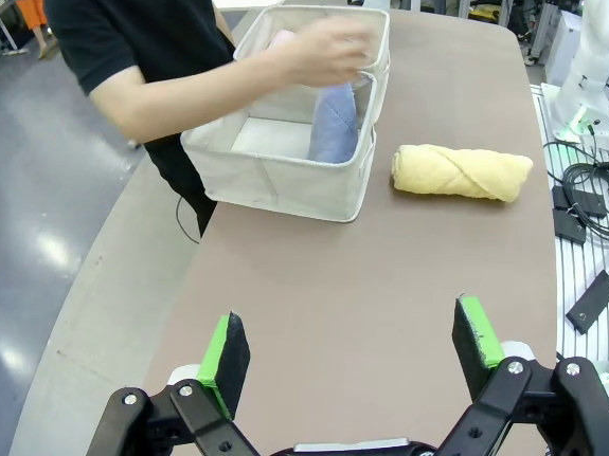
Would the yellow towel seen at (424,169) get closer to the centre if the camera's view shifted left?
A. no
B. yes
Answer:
A.
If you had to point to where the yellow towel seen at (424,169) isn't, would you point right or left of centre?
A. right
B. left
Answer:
B.
